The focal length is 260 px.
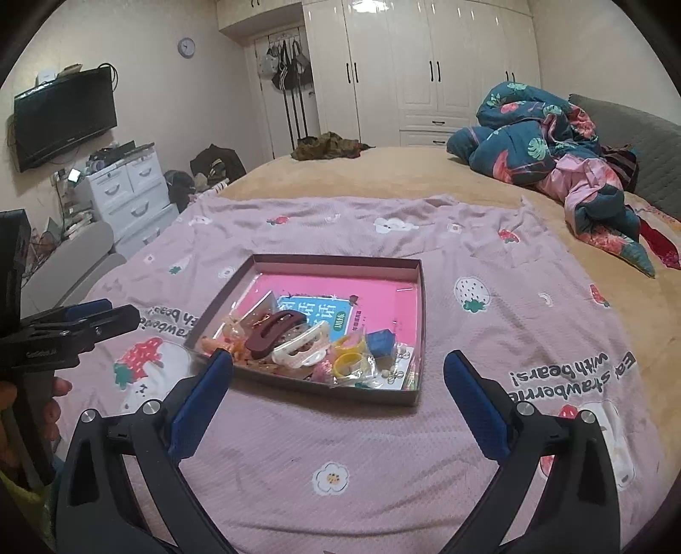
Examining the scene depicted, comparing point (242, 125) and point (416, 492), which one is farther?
point (242, 125)

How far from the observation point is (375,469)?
0.198 meters

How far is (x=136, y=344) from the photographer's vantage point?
349 millimetres

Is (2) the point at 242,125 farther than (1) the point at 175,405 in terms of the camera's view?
Yes

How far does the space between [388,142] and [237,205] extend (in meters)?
2.109

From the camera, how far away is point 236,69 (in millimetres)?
2229

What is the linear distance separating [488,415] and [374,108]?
2725 mm

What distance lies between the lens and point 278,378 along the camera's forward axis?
266mm

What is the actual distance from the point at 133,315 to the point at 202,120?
8.958 feet

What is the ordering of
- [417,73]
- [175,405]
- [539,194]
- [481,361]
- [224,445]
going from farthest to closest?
[417,73]
[539,194]
[481,361]
[224,445]
[175,405]

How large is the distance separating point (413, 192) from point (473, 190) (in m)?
0.235

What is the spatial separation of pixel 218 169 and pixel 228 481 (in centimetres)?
232.8

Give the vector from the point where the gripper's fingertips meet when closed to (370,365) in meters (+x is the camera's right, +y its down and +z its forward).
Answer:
(0.032, 0.050, 0.124)

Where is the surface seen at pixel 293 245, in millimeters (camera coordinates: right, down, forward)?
(-92, -72, 537)

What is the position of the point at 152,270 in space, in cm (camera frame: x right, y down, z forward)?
(-45.7, -2.3, 52.4)

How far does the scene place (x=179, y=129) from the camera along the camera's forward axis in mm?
1750

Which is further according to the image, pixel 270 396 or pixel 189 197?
pixel 189 197

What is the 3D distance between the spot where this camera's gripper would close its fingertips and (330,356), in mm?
162

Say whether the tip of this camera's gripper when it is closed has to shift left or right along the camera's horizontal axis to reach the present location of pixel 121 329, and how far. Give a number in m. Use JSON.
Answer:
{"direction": "left", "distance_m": 0.152}

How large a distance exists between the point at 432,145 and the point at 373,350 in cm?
259.0

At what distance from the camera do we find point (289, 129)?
2967 millimetres

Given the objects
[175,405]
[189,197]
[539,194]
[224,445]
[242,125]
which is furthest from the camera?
[242,125]

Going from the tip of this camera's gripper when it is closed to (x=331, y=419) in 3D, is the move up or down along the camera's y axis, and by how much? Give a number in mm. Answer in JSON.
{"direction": "down", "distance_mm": 113}

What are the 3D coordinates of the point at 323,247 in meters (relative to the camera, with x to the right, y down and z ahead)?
(-0.029, -0.065, 0.518)

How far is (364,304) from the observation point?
15.22 inches

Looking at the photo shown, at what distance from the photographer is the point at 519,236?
48.1 centimetres

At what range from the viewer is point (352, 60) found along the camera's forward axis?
73.55 inches
